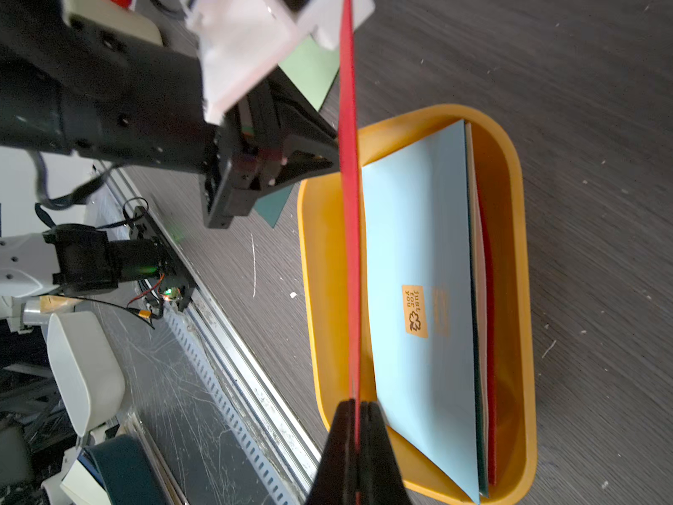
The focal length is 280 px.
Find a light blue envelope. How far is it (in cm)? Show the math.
Location: (414, 184)
Endpoints: (413, 144), (427, 456)
Size in pixels = √((427 − 413)² + (456 − 144)²) = 312 px
True size ≈ 21.2 cm
Distance = focal length × true size / size in pixels = 280 × 21.2 / 312 = 19.0 cm
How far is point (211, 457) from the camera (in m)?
0.483
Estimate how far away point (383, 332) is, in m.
0.243
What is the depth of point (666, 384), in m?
0.179
